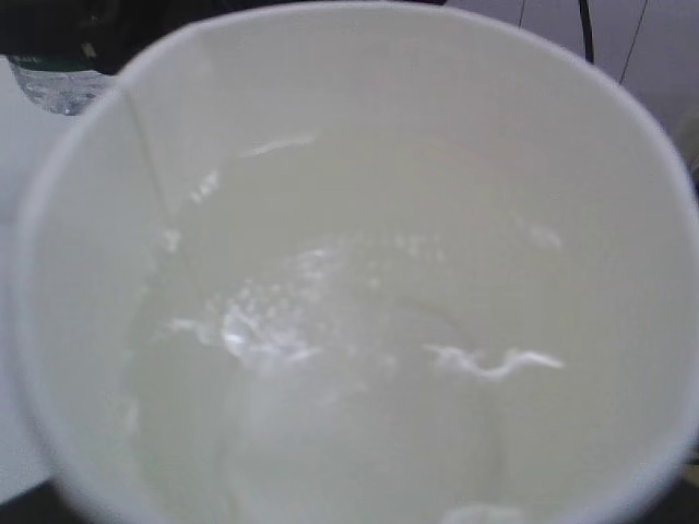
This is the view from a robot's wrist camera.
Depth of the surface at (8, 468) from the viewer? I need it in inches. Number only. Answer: 8.4
